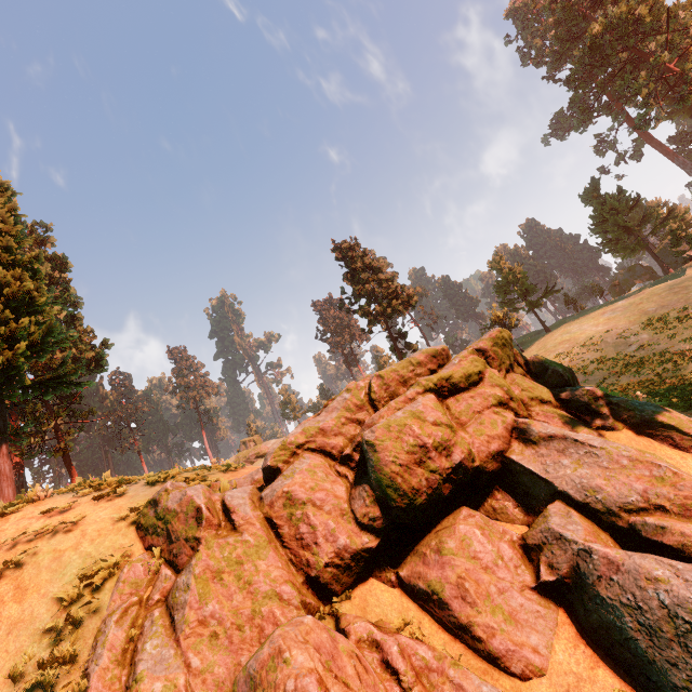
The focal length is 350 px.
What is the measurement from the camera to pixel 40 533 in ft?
22.8

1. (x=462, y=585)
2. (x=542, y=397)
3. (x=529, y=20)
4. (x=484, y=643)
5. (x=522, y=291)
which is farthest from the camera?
(x=529, y=20)

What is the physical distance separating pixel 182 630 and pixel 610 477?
7.08 m

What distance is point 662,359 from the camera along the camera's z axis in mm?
23438

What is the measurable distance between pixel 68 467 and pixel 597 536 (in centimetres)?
4018

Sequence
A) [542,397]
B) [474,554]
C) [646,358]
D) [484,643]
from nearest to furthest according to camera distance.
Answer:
[484,643], [474,554], [542,397], [646,358]

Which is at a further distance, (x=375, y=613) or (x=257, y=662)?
(x=375, y=613)

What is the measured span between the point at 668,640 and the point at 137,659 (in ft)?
21.5

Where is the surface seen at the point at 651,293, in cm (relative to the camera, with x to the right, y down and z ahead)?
(3217, -552, 3644)

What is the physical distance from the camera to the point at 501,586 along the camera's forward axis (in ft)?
17.2

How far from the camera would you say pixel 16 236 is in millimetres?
14859

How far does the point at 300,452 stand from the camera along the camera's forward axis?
7.32 metres

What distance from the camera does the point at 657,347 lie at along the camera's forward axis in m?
25.5

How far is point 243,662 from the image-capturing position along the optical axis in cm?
464

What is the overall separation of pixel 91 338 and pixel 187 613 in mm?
43843

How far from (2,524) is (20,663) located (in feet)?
13.0

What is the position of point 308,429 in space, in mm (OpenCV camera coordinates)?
(-815, 1832, 7562)

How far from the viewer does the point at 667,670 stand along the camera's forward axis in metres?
3.73

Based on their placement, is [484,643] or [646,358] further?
[646,358]

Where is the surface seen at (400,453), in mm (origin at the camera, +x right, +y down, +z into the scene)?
(955, 1881, 6051)

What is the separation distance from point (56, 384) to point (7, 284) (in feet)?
13.4

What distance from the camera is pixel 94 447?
3051 inches

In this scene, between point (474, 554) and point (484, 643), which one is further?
point (474, 554)
